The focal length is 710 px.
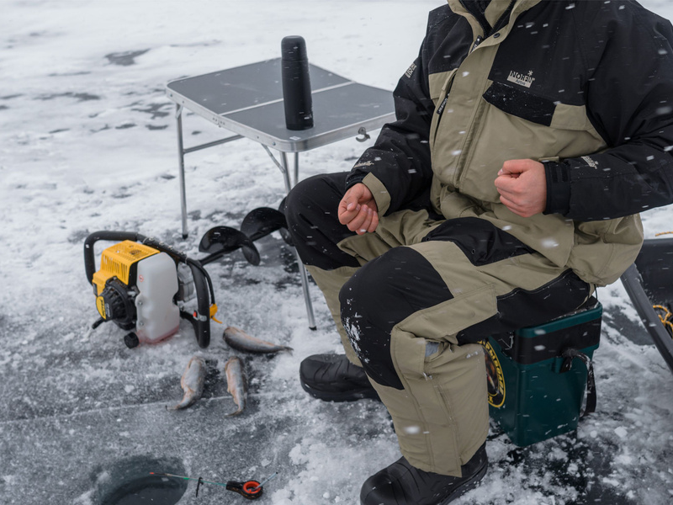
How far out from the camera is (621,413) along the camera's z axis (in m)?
2.18

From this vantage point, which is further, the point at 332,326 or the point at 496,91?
the point at 332,326

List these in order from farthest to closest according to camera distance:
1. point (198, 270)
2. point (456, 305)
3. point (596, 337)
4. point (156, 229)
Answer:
point (156, 229) → point (198, 270) → point (596, 337) → point (456, 305)

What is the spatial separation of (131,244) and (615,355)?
173cm

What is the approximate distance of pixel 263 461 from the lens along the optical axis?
6.68 ft

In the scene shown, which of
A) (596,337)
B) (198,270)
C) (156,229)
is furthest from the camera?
(156,229)

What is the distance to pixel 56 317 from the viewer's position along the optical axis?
2.76 m

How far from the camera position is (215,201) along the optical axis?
12.2 feet

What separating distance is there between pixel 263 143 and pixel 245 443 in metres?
1.03

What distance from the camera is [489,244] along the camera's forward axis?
166 centimetres

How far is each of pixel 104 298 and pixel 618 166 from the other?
171 cm

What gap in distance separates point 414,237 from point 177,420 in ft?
3.19

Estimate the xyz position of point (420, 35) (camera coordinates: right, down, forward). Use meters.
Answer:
(0.77, -2.00, 6.57)

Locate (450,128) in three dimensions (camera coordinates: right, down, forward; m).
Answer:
(0.28, -0.31, 1.77)

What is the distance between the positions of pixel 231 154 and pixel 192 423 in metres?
2.48

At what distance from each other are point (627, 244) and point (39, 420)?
1809 millimetres

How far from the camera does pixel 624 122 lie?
1.57 m

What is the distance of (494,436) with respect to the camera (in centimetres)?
209

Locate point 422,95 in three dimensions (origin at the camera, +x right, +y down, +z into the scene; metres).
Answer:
(0.24, -0.43, 1.95)

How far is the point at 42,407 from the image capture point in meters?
2.28

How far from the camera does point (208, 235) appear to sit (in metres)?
2.88

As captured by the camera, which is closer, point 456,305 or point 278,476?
point 456,305

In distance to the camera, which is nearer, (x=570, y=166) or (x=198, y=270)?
(x=570, y=166)
